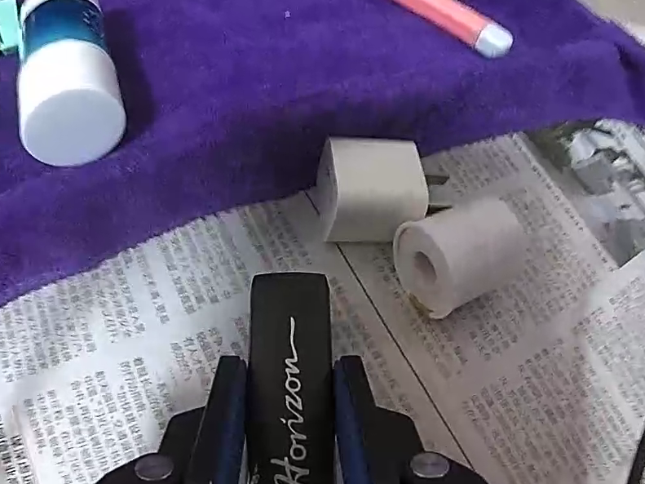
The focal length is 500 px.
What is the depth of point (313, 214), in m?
0.168
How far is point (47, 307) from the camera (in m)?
0.143
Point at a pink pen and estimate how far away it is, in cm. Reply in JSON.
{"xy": [431, 16], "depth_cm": 22.2}
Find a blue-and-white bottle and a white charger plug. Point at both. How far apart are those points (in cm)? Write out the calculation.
Blue-and-white bottle: at (68, 77), depth ≈ 14.2 cm
White charger plug: at (370, 192), depth ≈ 14.3 cm
Offset across the image ≈ 10.0 cm
Depth offset = 14.3 − 14.2 = 0.1 cm
Total distance = √(offset across the image² + depth offset²) = √(10.0² + 0.1²) = 10.0 cm
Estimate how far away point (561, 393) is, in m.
0.139
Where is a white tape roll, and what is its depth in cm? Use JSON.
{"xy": [460, 253], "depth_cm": 13.2}
